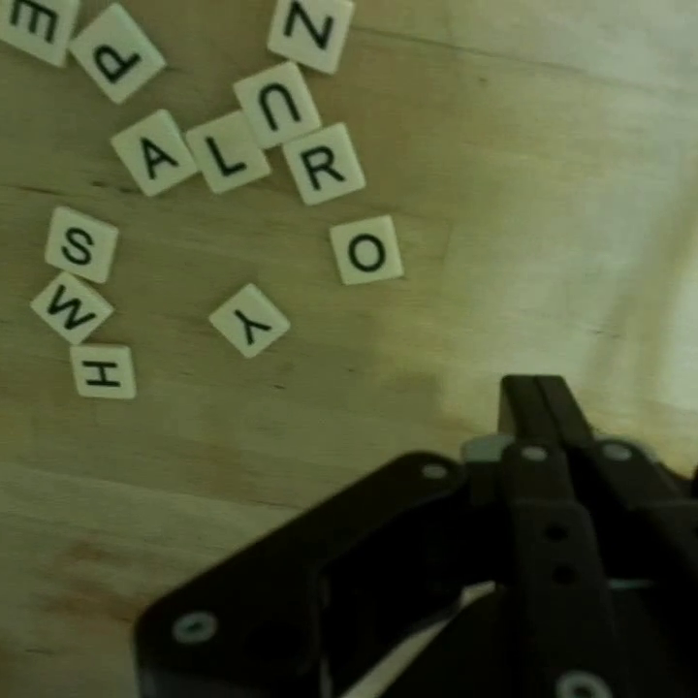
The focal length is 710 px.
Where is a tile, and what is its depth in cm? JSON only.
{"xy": [272, 93], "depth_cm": 19.2}
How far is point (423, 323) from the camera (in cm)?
22.5
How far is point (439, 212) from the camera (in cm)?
20.9
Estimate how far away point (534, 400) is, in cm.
15.2
